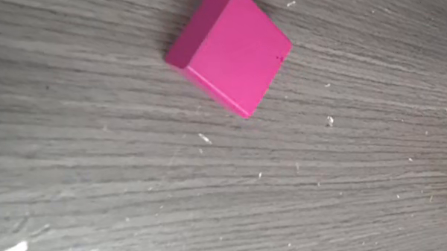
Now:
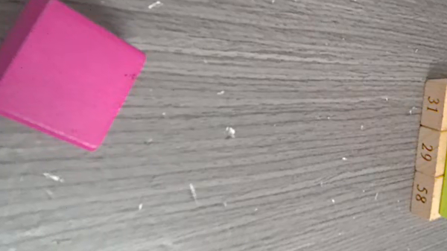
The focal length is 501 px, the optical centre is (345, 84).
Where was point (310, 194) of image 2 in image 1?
[382, 187]
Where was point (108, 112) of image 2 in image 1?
[261, 86]
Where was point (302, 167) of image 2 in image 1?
[379, 161]
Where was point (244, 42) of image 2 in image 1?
[349, 43]
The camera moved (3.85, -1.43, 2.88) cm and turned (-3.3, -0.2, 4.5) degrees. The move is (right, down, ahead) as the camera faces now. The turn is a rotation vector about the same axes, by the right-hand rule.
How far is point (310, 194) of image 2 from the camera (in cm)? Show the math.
Match in image 1: (382, 187)
Lens distortion: small, but non-square pixels can throw off triangulation
Depth: about 22.7 cm
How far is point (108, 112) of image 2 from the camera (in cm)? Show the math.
Match in image 1: (261, 86)
Lens distortion: small
With the camera's turn undone = (261, 86) rotated by (3.3, 0.2, -4.5) degrees = (262, 64)
Shift in x = 262 - 108 = 154 px
Pixels from centre = 262 - 345 = -83 px
Depth = (focal length * move right - pixels from centre * move ahead) / shift = (501 * 3.85 - (-83) * 2.88) / 154 = (1928.85 - (-239.04)) / 154 = 2167.89 / 154 = 14.1 cm
